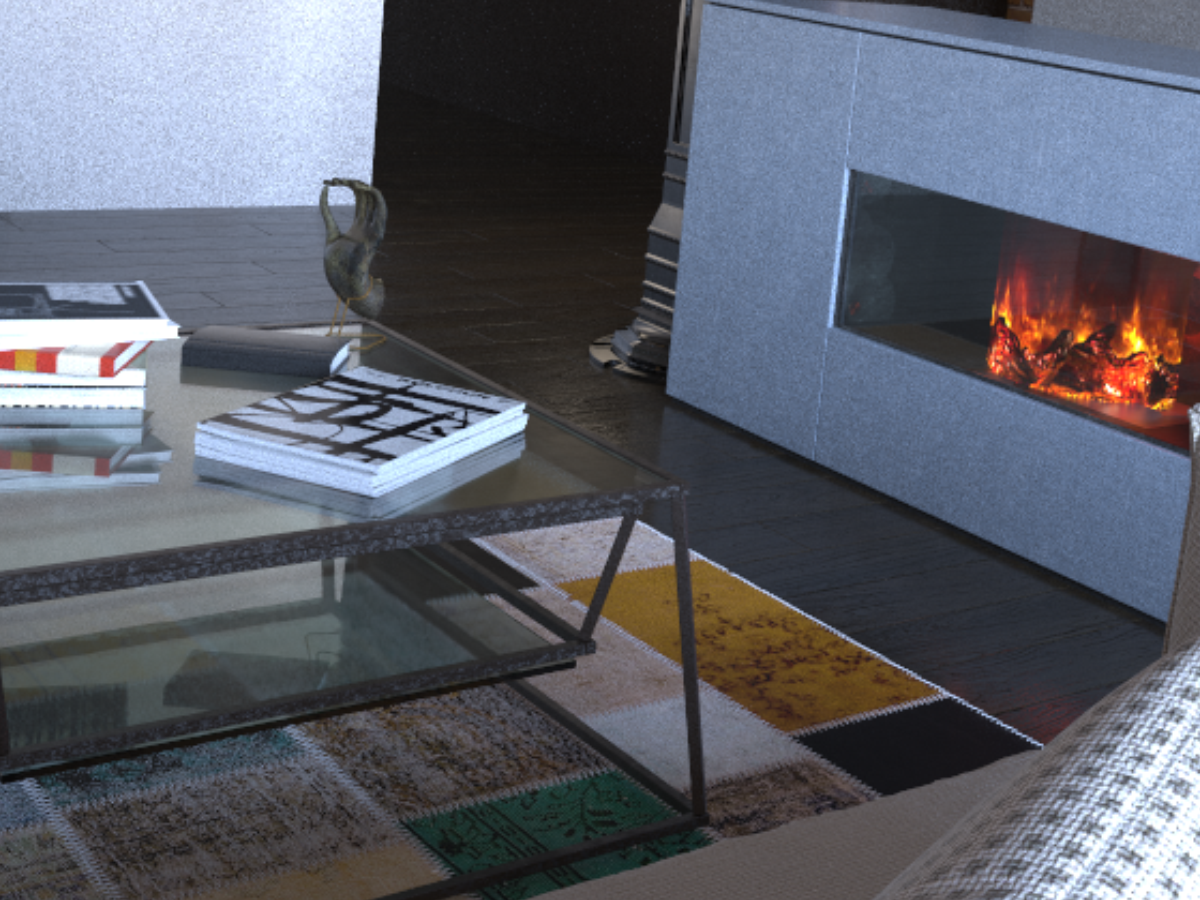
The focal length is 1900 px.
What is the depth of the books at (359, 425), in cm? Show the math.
Edges: (195, 452), (525, 406)
True size ≈ 36.3 cm
Size in pixels = sqrt((525 - 195)^2 + (452 - 406)^2) = 333 px
Distance from the camera = focal length * true size / size in pixels = 1900 * 36.3 / 333 = 207.1 cm
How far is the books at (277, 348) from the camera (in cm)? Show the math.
Edges: (181, 347), (350, 355)
True size ≈ 20.9 cm
Size in pixels = sqrt((350 - 181)^2 + (355 - 347)^2) = 169 px
Distance from the camera = focal length * true size / size in pixels = 1900 * 20.9 / 169 = 235.0 cm
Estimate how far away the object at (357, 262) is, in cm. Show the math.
Edges: (350, 178), (361, 317)
True size ≈ 18.2 cm
Size in pixels = sqrt((361 - 350)^2 + (317 - 178)^2) = 139 px
Distance from the camera = focal length * true size / size in pixels = 1900 * 18.2 / 139 = 248.8 cm
